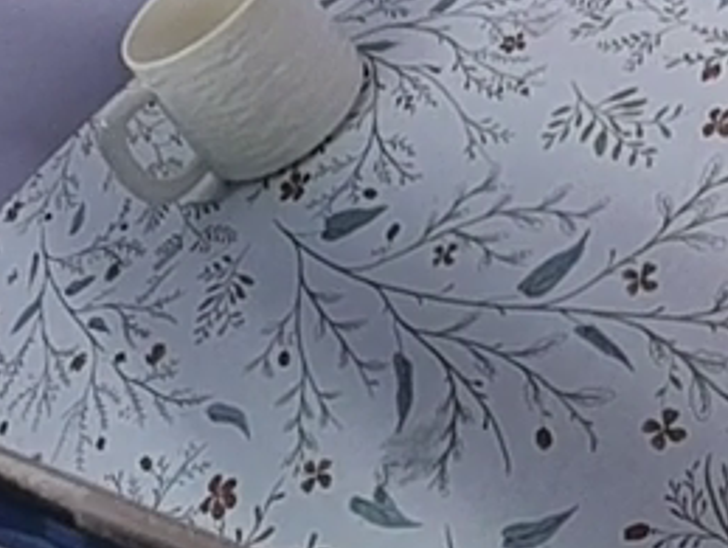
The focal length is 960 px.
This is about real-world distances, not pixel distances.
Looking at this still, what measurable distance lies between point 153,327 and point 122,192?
0.13 meters

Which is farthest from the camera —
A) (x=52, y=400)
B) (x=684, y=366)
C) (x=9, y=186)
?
(x=9, y=186)

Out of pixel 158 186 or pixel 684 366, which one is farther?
pixel 158 186

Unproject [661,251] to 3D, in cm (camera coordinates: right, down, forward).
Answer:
(10.8, -0.9, 33.7)

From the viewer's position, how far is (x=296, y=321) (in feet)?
1.35

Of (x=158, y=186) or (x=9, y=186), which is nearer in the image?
(x=158, y=186)

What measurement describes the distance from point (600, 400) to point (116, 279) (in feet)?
0.94

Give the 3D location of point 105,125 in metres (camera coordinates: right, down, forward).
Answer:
(-0.126, -0.073, 0.454)

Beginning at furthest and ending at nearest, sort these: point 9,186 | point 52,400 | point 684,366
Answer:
point 9,186, point 52,400, point 684,366

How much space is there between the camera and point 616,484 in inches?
11.49

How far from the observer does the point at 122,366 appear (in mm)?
456

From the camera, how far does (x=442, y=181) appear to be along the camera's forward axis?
41.9 cm

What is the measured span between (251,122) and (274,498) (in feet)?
0.61

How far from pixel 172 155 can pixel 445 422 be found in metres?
0.28

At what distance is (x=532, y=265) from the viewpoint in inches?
14.31

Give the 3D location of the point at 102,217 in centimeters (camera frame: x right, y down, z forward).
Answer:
(-15.3, -3.5, 55.1)

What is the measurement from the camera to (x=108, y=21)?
0.68 meters

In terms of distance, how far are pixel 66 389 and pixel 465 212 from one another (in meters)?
0.22

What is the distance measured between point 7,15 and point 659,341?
0.53 metres

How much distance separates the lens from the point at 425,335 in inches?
14.54

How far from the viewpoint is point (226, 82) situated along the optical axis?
0.44m

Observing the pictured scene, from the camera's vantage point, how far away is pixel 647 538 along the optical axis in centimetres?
27.5
